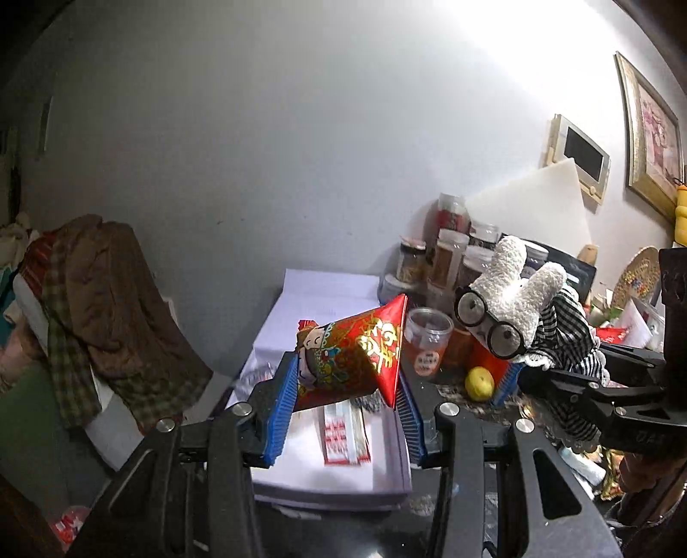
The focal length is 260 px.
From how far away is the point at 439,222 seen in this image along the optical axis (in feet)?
1.692

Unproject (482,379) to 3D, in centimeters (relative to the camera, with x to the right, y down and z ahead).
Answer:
(23.6, 14.9, 38.3)

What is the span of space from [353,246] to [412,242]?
0.463 feet

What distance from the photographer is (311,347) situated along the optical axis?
0.113 m

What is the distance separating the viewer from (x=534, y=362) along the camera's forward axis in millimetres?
114

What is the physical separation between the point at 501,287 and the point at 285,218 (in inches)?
21.77

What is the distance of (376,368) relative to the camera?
0.097 meters

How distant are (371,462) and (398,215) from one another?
483mm

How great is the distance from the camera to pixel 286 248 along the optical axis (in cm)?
63.1

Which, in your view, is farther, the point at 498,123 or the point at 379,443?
the point at 498,123

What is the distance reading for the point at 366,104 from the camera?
46.6 centimetres

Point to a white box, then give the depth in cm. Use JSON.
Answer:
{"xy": [326, 468], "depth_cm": 27.6}

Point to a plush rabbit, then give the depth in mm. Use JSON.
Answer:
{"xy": [511, 309], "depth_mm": 116}

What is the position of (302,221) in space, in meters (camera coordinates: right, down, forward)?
(-0.093, -0.162, 0.598)

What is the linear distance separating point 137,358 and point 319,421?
1.933ft

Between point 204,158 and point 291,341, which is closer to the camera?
point 291,341

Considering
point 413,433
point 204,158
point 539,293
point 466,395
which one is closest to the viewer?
point 413,433

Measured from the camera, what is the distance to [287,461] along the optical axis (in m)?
0.279

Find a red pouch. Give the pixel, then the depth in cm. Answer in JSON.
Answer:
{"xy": [352, 356], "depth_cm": 10.1}

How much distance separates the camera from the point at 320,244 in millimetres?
615
